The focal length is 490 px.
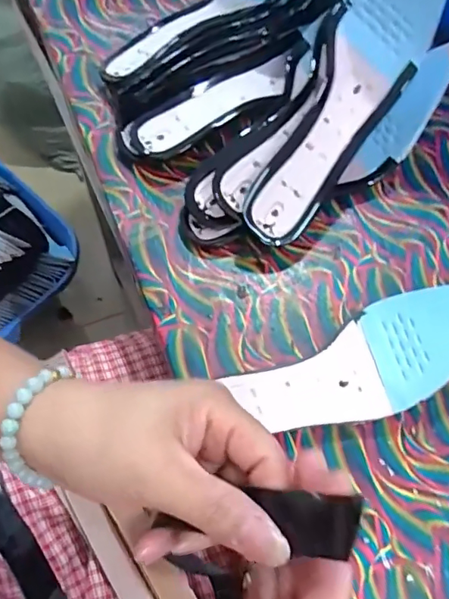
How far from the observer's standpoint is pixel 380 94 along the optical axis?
1.353ft

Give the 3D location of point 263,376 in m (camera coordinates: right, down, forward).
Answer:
(0.027, 0.055, 0.336)

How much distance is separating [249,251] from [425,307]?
0.452 feet

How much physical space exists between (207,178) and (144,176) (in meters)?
0.062

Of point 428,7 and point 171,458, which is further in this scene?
point 428,7

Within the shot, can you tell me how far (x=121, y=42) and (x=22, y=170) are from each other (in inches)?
36.42

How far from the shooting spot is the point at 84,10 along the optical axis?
540 mm

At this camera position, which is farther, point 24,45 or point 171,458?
point 24,45

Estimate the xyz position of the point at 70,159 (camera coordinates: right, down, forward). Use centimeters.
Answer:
(-39.4, -34.6, 132.3)

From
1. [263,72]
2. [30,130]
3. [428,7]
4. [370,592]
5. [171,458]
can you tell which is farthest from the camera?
[30,130]

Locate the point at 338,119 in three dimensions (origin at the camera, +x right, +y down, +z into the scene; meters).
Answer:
(0.087, -0.134, 0.400)

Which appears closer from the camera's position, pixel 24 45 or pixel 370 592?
pixel 370 592

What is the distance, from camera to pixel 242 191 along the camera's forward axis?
39.1 cm

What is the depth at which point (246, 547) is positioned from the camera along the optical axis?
187 millimetres

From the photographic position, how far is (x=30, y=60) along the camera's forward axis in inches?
45.77

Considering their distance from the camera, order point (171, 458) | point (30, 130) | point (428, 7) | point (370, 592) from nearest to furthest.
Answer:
point (171, 458)
point (370, 592)
point (428, 7)
point (30, 130)

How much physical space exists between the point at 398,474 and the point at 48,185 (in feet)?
3.988

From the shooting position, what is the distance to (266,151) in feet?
1.301

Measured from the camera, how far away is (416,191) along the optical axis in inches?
17.09

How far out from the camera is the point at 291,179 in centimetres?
38.3

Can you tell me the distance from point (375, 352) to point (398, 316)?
3.0 cm

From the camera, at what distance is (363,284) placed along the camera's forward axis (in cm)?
39.0

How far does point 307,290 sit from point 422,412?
0.123 m
